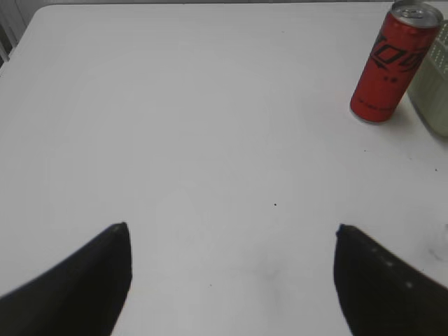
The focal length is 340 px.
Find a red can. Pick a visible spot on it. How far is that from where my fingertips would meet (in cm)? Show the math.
Where the fingertips would meet: pixel (230, 247), depth ≈ 12.0 cm
Red can: pixel (390, 63), depth ≈ 40.6 cm
Forward = object depth − fingertip depth = 40.6 − 12.0 = 28.6 cm
Right of the fingertips ≈ 19.2 cm
Down from the fingertips ≈ -14.1 cm
Distance = √(forward² + right² + down²) = √(28.6² + 19.2² + (-14.1)²) = 37.2 cm
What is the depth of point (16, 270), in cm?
33.5
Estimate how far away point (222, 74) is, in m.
0.52
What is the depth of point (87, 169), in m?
0.41
